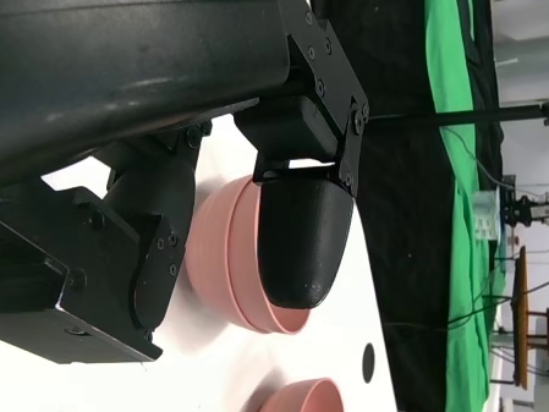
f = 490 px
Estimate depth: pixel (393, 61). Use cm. Approximately 97.4 centimeters.
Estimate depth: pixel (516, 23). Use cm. Approximately 233.6 centimeters.
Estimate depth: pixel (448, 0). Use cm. Approximately 96.7 centimeters.
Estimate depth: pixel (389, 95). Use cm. Approximately 99.4 centimeters.
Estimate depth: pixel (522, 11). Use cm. Approximately 233.1 centimeters.
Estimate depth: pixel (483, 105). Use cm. Approximately 134.4 centimeters.
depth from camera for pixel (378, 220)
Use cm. Approximately 103.4 centimeters.
